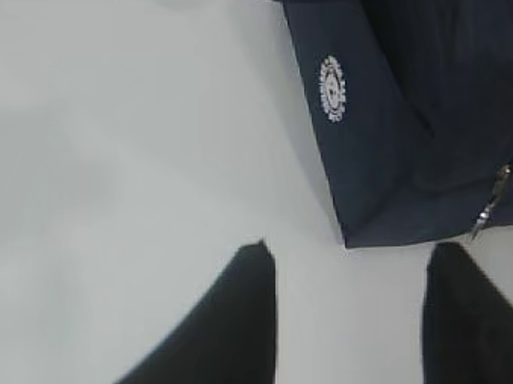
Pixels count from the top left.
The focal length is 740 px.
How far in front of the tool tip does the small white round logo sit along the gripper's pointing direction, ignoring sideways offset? 27.7 cm
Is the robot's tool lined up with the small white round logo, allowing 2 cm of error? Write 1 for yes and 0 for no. 0
